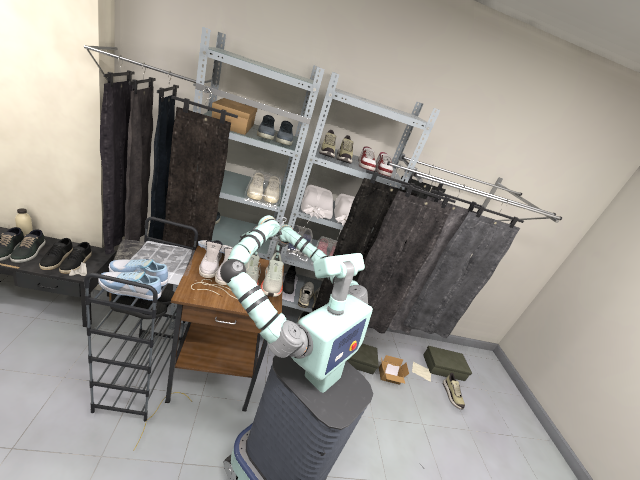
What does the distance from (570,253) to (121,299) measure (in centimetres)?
345.6

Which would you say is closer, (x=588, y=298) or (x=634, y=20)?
(x=634, y=20)

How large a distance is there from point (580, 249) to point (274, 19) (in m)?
3.003

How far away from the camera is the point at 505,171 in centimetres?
243.6

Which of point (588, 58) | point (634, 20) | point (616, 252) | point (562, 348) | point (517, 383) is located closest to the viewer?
point (634, 20)

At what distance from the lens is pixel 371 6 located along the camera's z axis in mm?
1877

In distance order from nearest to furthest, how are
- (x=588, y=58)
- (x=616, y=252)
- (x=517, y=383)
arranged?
(x=588, y=58), (x=616, y=252), (x=517, y=383)

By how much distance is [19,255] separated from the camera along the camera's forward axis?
198.8 centimetres

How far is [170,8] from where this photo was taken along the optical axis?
71.85 inches

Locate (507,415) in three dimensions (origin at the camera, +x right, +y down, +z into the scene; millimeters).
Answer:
(1581, 1480, 2708)

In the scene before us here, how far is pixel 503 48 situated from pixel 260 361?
2.432 metres

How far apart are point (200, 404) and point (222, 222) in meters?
1.206

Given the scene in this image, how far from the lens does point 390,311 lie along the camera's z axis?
217.1 cm

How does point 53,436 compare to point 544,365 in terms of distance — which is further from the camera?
point 544,365

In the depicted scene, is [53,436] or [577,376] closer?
[53,436]

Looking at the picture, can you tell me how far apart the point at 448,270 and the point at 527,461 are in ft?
5.400

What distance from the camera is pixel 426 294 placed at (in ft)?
7.128

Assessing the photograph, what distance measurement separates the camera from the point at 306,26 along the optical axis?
6.254 ft

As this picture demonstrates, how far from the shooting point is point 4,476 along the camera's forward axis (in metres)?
1.474

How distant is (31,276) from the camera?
199.8cm

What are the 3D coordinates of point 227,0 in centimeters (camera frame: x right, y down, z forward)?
(-52.5, -136.0, 182.3)

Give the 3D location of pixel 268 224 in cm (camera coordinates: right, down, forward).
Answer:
(-21.2, -6.4, 132.2)

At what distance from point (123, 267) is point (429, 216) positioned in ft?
5.375
